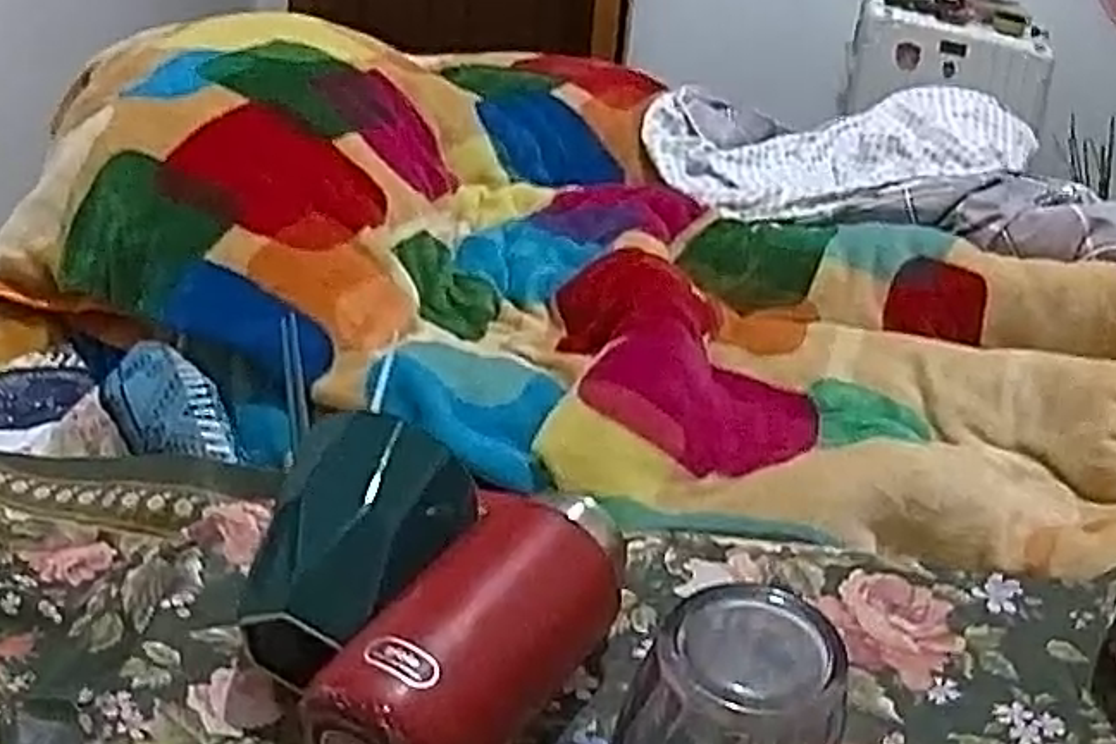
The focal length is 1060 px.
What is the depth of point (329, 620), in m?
0.340
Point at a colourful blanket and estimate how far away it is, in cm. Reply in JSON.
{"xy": [460, 238], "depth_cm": 90.1}
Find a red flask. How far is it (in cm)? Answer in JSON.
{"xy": [431, 696], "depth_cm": 30.7}
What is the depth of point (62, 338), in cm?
81.1
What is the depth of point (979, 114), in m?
1.068
